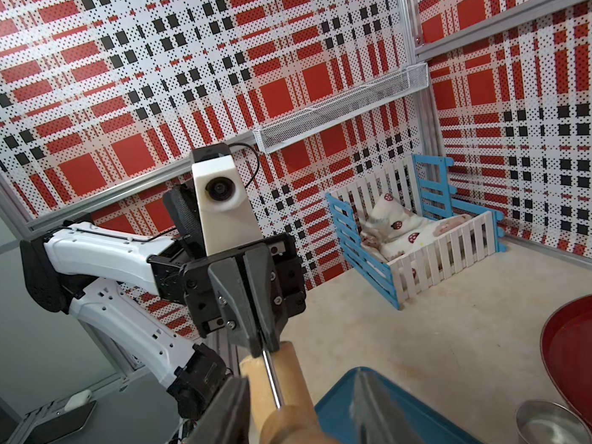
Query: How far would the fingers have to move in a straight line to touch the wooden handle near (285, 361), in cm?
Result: I'd put it at 10.9 cm.
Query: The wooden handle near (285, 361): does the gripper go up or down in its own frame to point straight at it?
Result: It's down.
